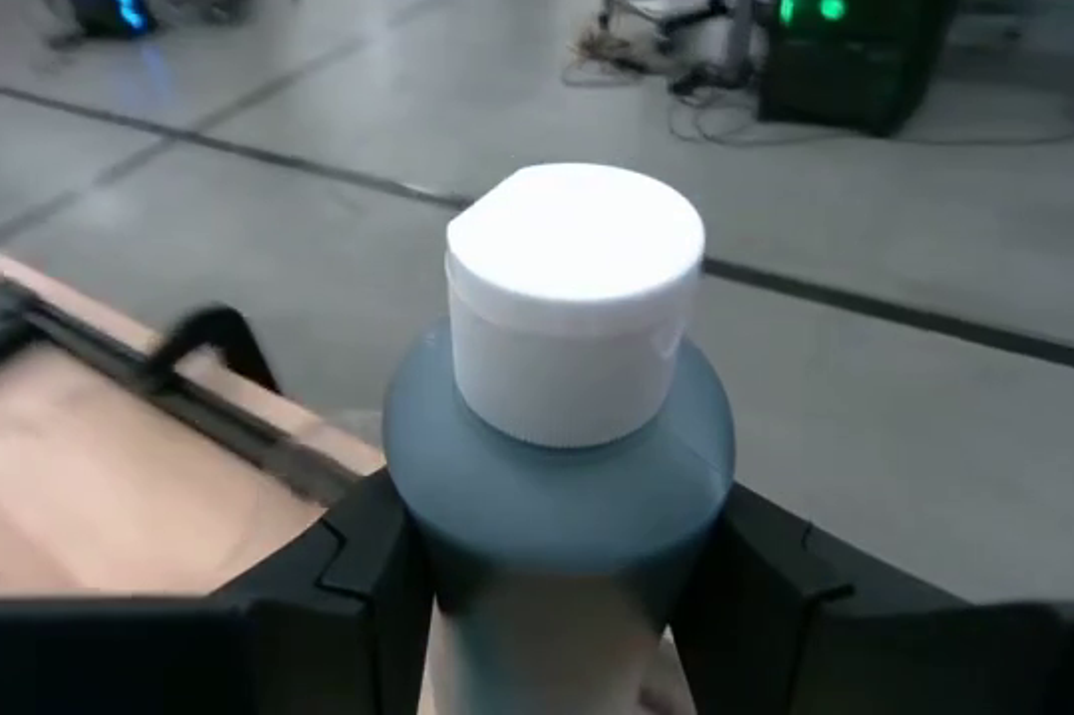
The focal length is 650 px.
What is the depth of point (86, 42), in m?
4.20
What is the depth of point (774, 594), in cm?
6.5
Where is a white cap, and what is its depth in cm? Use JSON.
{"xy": [576, 243], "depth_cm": 6.7}
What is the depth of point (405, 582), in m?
0.07
